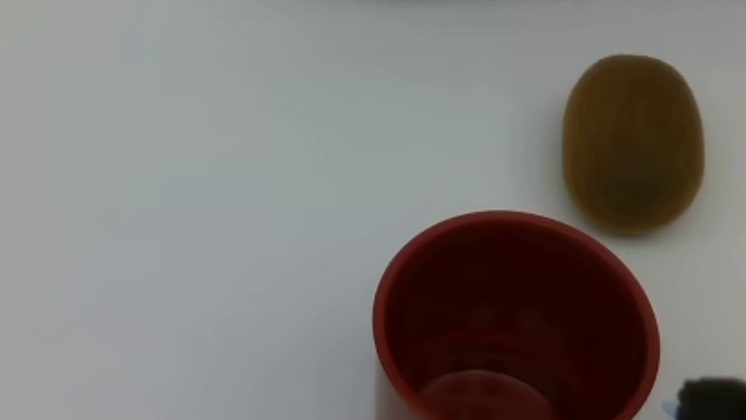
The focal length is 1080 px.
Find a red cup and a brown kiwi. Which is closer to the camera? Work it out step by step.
Red cup: at (519, 345), depth: about 39.2 cm
Brown kiwi: at (635, 135), depth: about 44.0 cm
Comparison: 39.2 < 44.0
Closer to the camera: red cup
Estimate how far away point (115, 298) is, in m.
0.442
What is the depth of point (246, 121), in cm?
50.3
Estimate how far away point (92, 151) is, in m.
0.494
